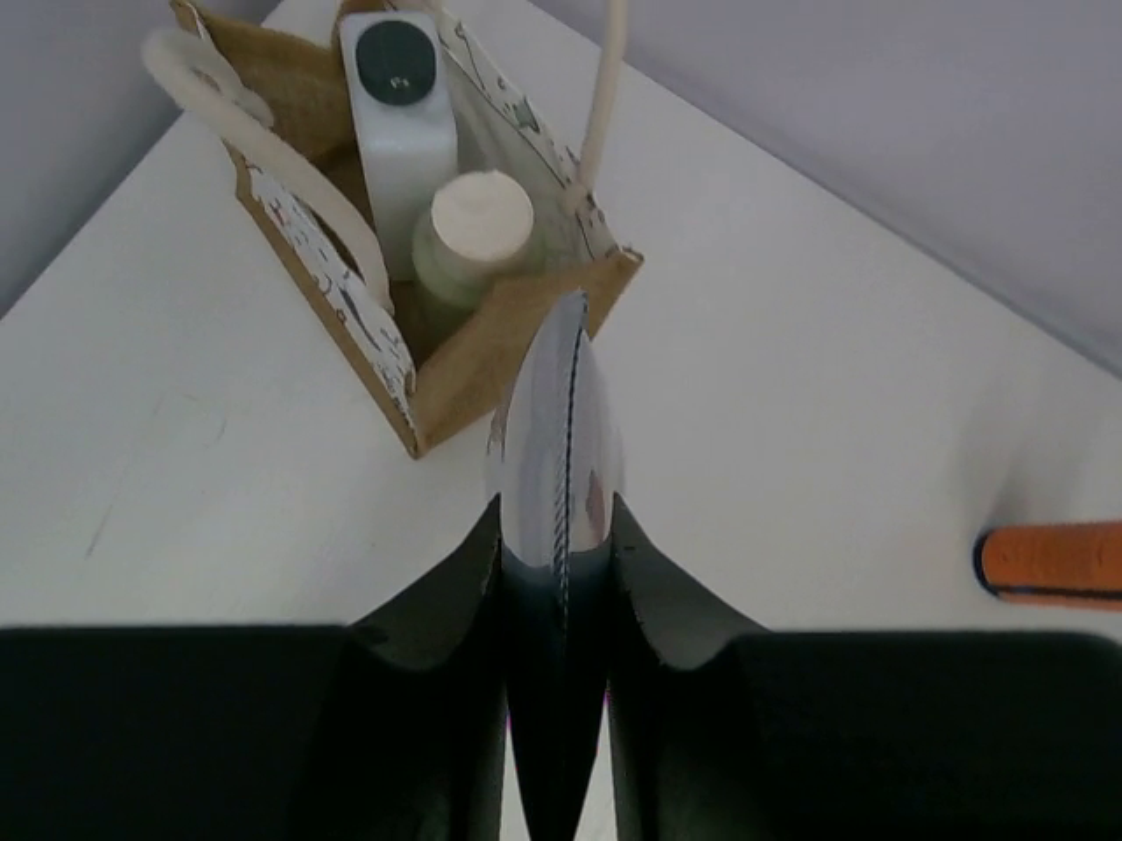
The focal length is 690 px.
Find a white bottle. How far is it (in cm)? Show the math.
Location: (404, 114)
Edges: (359, 151), (454, 133)
Size in pixels = sqrt((454 - 359)^2 + (151 - 133)^2) = 97 px
Physical size ≈ 4.5 cm
Distance = focal length * physical size / size in pixels = 690 * 4.5 / 97 = 32.0 cm
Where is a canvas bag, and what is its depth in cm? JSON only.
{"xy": [286, 83], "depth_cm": 34.8}
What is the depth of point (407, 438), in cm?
44.2
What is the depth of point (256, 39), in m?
0.32
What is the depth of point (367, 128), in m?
0.31
